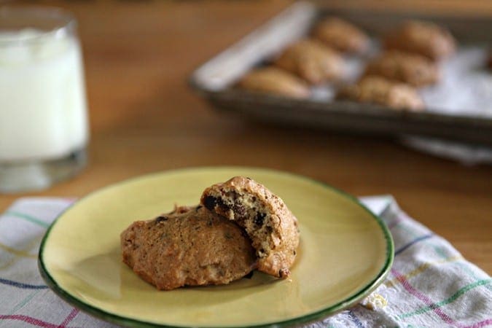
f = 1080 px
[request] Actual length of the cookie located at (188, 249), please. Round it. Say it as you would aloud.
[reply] Seven centimetres.
